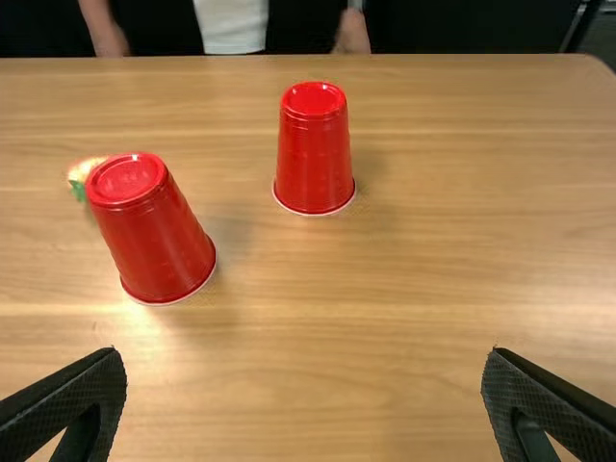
In the real world, how wide is the cup at pixel 164,254 (cm)?
7.1

Length of the cup at pixel 164,254 (cm)?
13.8

